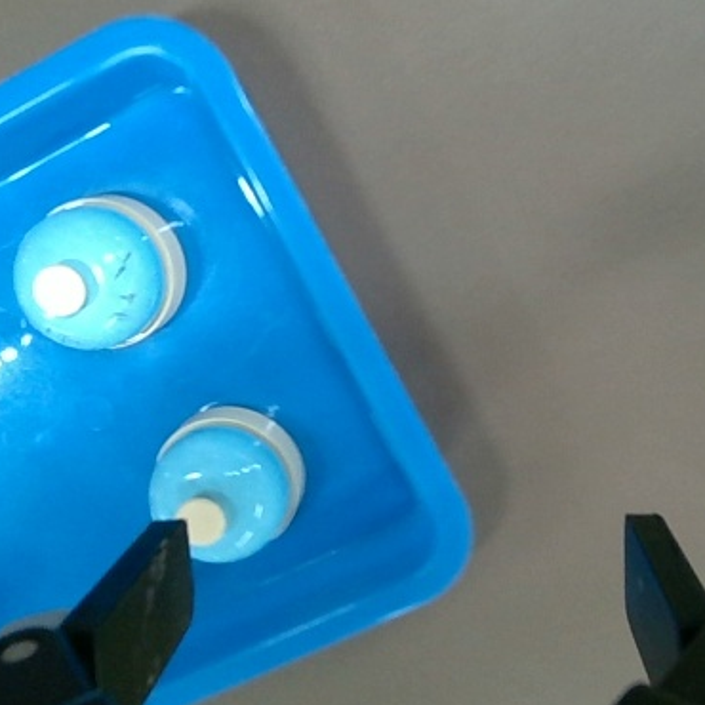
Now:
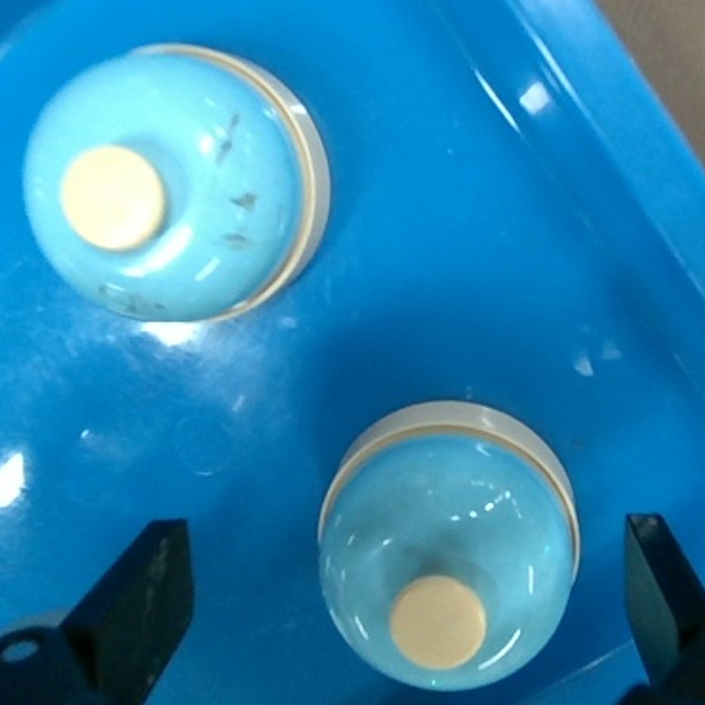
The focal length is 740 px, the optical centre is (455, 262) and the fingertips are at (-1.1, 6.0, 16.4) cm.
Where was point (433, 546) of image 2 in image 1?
[209, 485]
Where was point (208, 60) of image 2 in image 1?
[122, 209]
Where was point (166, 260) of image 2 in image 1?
[83, 322]
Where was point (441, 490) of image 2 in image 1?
[223, 457]
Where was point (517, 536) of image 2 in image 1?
[254, 485]
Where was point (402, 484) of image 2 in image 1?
[200, 451]
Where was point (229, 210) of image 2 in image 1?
[119, 301]
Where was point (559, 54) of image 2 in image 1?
[289, 237]
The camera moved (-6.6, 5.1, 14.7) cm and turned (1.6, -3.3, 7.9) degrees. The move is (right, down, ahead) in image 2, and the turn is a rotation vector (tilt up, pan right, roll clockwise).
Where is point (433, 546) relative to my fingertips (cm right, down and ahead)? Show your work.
In image 1: (209, 485)
Lens distortion: small
Without the rotation = (209, 485) rotated by (-1.6, 3.3, -7.9) degrees = (287, 533)
Parallax in x = 287 - 433 = -146 px
Pixels from centre = 287 - 455 = -168 px
Depth = (focal length × move right - pixels from centre × move ahead) / parallax = (740 × (-6.6) - (-168) × 14.7) / (-146) = (-4884 - (-2469.6)) / (-146) = -2414.4 / (-146) = 16.5 cm
Right of the camera = (x - centre x) × depth / focal length = (433 - 455) × 16.5 / 740 = -0.5 cm
Down from the camera = (y - centre y) × depth / focal length = (546 - 262) × 16.5 / 740 = 6.3 cm
Offset = (right, down, depth) - fingertips = (-0.5, 6.3, 16.5) - (-1.1, 6.0, 16.4) = (0.6, 0.3, 0.1) cm
Between the fingers? yes
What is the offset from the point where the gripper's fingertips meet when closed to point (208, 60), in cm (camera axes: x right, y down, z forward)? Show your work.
In image 1: (122, 209)
Lens distortion: small
Without the rotation = (122, 209) rotated by (-1.6, 3.3, -7.9) degrees = (170, 273)
Parallax in y = 273 - 60 = 213 px
Pixels from centre = 273 - 262 = 11 px
Depth = (focal length × move down - pixels from centre × move ahead) / parallax = (740 × 5.1 - 11 × 14.7) / 213 = (3774 - 161.7) / 213 = 3612.3 / 213 = 17.0 cm
Right of the camera = (x - centre x) × depth / focal length = (208 - 455) × 17.0 / 740 = -5.7 cm
Down from the camera = (y - centre y) × depth / focal length = (60 - 262) × 17.0 / 740 = -4.6 cm
Offset = (right, down, depth) - fingertips = (-5.7, -4.6, 17.0) - (-1.1, 6.0, 16.4) = (-4.6, -10.6, 0.6) cm
Between the fingers? no
